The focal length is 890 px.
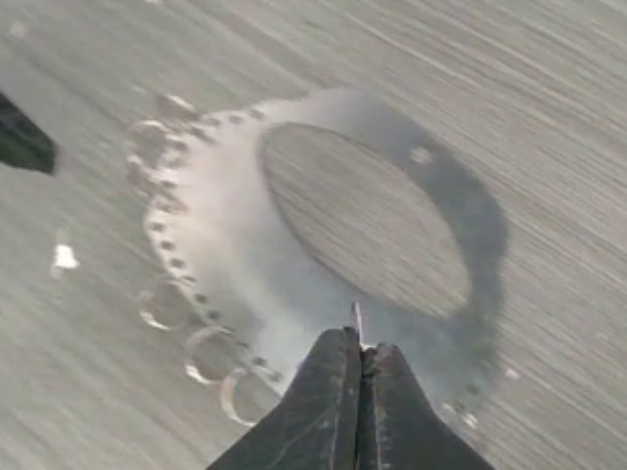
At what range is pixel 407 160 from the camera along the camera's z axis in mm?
366

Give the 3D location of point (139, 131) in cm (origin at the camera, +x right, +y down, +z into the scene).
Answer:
(-7.6, -4.6, 40.2)

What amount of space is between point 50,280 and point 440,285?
0.554 ft

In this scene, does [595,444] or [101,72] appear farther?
[101,72]

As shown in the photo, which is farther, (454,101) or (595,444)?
(454,101)

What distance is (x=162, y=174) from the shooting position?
1.287 ft

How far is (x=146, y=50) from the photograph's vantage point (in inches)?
16.33

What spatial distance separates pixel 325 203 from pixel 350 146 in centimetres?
2.7

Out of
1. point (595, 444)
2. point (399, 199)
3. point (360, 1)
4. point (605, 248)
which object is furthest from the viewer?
point (360, 1)

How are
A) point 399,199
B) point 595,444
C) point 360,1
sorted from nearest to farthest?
point 595,444 < point 399,199 < point 360,1

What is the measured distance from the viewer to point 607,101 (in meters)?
0.35

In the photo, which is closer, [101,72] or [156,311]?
[156,311]

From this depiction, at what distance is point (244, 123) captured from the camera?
1.280 feet

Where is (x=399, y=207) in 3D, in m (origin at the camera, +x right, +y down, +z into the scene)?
(0.036, -0.011, 0.360)

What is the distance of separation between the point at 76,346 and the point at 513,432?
0.18 m

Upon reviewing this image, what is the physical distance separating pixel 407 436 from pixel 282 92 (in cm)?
30.4

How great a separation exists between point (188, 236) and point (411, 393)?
10.74 inches

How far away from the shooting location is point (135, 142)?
401mm

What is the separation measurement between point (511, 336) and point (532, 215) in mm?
49

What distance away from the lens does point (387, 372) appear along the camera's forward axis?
0.411ft

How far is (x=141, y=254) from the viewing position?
0.38m

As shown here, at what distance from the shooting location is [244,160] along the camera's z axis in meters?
0.39

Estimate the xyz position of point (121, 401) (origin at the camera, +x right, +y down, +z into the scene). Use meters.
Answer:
(-0.077, 0.068, 0.364)
